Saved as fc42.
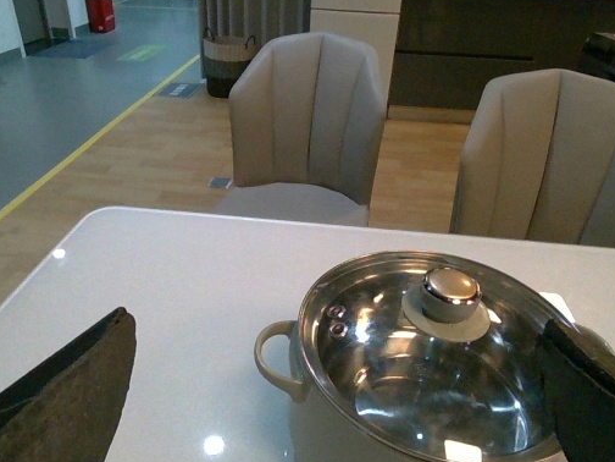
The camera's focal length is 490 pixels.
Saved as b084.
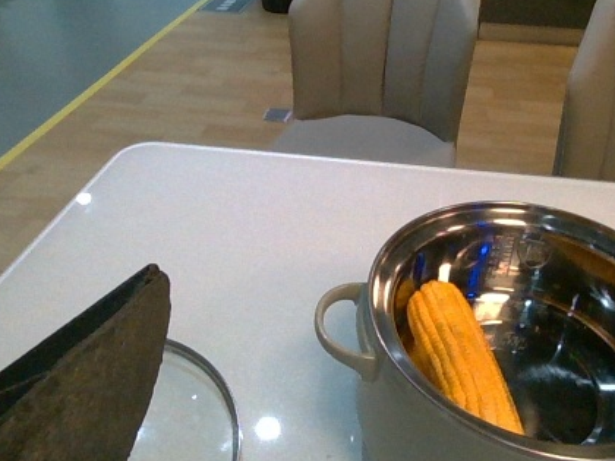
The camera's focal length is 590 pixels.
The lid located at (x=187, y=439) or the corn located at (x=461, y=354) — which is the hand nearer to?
the corn
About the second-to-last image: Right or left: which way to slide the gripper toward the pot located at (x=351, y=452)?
right
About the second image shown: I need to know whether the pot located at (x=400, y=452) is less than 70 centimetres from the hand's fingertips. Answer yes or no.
yes
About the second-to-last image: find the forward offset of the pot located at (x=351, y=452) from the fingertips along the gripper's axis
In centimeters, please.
13.7 centimetres
